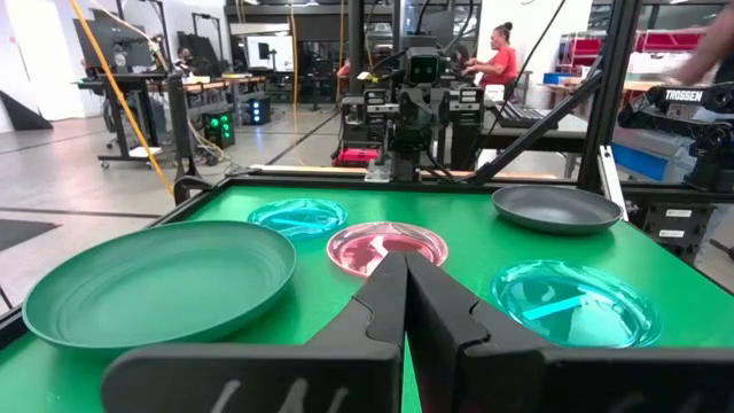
> On the image's horizontal axis, does the dark green plate located at (177, 281) fall left or right of the translucent cyan plate located at (567, 299)?
left
> Quick question: up or down in the image to get the gripper closer to the translucent cyan plate located at (567, 299)?
down
